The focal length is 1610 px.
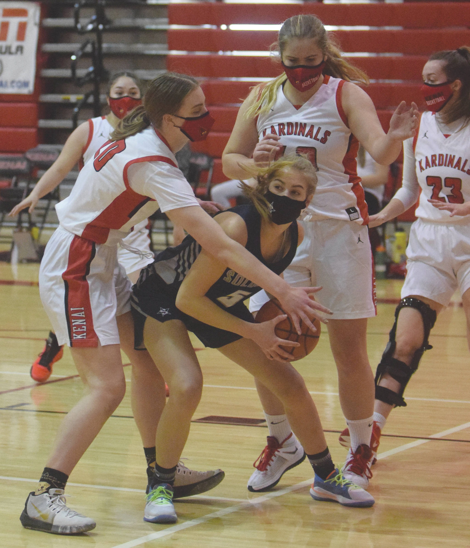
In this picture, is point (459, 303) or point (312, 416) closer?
point (312, 416)

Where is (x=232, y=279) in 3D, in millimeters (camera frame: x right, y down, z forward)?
(-10, 18, 5500)

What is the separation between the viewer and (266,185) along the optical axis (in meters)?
5.50

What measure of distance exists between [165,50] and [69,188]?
271 cm

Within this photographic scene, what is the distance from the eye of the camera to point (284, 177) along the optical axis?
17.8 feet

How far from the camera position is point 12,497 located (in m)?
5.82

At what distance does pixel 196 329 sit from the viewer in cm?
575

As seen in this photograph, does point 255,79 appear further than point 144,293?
Yes

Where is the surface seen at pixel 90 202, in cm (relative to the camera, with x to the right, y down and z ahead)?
(-49, -24, 551)

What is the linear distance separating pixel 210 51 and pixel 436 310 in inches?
647

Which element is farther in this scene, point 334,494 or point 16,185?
point 16,185

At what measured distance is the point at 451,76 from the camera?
23.3ft

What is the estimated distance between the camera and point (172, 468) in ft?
18.2

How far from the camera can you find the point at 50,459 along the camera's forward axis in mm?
5199

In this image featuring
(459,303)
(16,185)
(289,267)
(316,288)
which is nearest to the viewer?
(316,288)

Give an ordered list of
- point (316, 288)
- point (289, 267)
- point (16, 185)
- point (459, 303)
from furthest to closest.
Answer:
point (16, 185), point (459, 303), point (289, 267), point (316, 288)

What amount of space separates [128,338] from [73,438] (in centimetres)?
74

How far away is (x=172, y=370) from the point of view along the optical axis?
5418 millimetres

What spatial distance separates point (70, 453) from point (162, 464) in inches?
17.1

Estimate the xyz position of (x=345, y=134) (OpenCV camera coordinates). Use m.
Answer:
(0.41, -0.52, 6.02)

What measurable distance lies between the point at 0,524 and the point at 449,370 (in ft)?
18.4

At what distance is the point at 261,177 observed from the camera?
5.55m

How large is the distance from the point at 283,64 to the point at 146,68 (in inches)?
725
